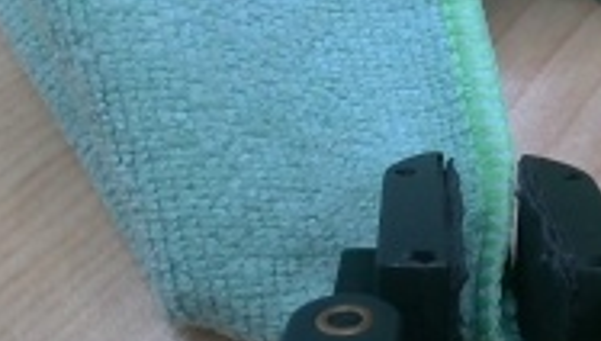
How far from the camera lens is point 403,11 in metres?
0.10

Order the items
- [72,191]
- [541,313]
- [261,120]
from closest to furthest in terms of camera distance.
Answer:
[541,313] < [261,120] < [72,191]

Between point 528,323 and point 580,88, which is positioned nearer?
point 528,323

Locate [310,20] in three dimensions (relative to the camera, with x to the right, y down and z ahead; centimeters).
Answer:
(0.2, -2.1, 10.4)

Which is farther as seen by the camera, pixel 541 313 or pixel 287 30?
pixel 287 30

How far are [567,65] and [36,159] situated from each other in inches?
3.78

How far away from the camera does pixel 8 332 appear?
0.11 metres

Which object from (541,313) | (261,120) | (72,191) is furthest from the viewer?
(72,191)

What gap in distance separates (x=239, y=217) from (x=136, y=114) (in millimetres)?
19

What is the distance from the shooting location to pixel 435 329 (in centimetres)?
7.3

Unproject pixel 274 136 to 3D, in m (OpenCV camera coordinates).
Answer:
(-0.003, -0.004, 0.099)

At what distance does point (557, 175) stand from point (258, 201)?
0.04 meters

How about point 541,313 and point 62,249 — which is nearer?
point 541,313

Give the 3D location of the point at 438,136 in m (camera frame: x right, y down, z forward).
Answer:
(0.020, -0.005, 0.098)

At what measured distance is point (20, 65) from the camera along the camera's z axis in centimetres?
13.5

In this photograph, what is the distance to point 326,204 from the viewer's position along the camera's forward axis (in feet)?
0.32

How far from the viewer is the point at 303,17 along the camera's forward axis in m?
0.10

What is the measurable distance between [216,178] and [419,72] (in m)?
0.03

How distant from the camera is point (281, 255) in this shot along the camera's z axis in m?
0.10

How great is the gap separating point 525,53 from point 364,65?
4.7 centimetres

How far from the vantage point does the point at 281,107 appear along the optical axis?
100 mm

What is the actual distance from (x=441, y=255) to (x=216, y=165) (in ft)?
0.12

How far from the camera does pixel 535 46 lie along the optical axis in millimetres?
133
